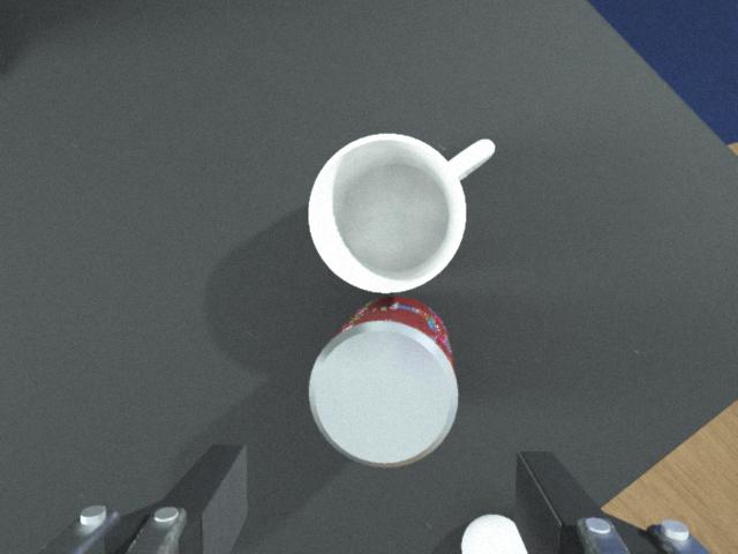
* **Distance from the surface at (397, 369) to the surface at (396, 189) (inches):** 5.4 inches
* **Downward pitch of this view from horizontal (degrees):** 82°
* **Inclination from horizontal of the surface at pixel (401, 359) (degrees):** 0°
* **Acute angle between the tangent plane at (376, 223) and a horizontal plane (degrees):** 0°
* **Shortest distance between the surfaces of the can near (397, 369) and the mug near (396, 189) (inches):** 0.4 inches
